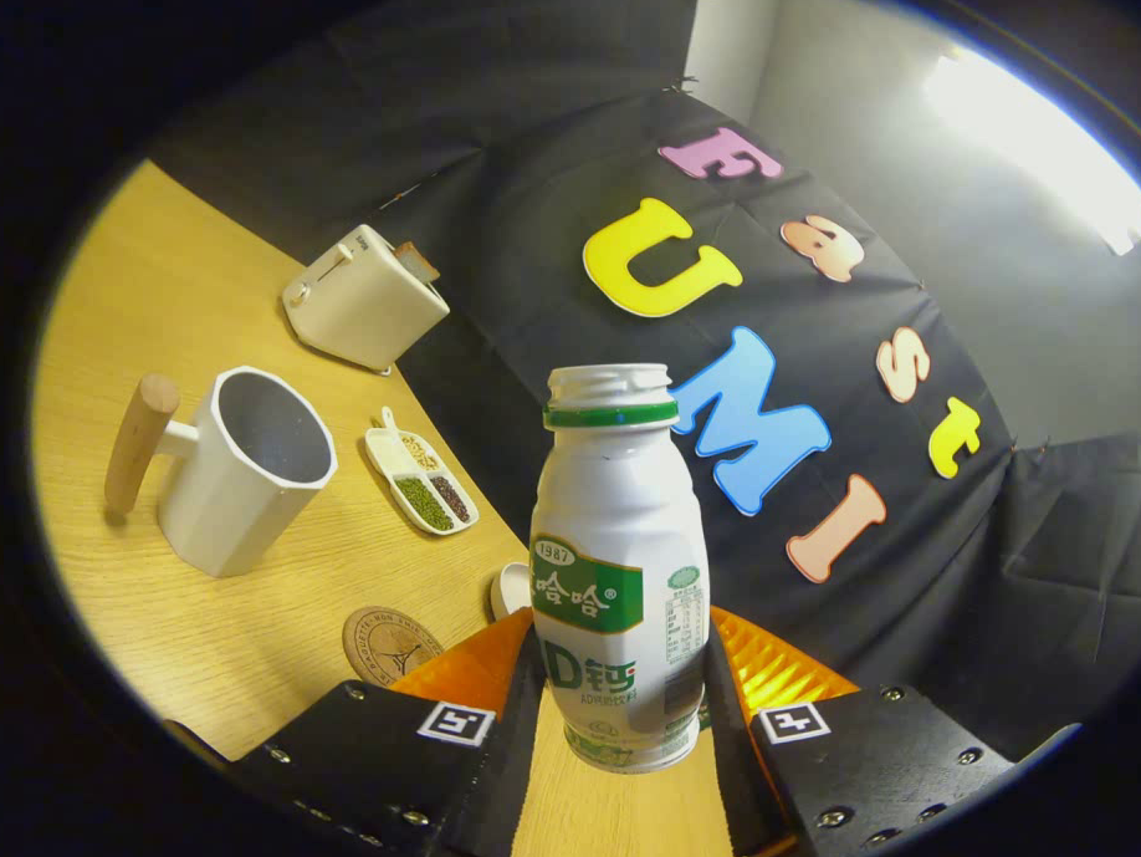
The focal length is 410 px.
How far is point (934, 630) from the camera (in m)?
0.702
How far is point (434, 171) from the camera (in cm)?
88.6
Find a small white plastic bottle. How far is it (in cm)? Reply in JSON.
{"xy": [618, 561], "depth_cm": 9.3}
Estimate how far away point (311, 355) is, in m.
0.492
